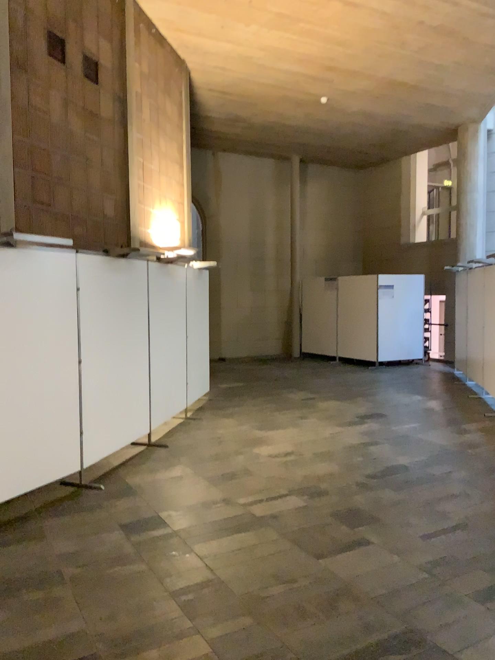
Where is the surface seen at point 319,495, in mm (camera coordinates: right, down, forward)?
(555, 1307, 4156)

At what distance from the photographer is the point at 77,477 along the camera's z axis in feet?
14.7

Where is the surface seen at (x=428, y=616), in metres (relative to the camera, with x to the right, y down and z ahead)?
(0.88, 1.43, 2.67)

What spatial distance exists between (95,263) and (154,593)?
2.82m

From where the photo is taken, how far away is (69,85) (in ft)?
16.0

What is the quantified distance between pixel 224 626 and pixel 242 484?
1.80m

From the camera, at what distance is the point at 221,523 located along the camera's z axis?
3674mm

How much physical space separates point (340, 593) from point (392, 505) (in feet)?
4.04

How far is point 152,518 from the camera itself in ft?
12.3

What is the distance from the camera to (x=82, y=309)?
457 centimetres

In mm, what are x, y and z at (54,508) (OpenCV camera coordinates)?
(-1381, 1329, 3934)

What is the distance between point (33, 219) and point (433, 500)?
3.77m

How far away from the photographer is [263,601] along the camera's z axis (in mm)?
2795

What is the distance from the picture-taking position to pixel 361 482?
441 centimetres

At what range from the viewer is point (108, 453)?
493 centimetres

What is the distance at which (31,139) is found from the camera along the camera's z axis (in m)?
4.35

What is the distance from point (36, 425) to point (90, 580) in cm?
149
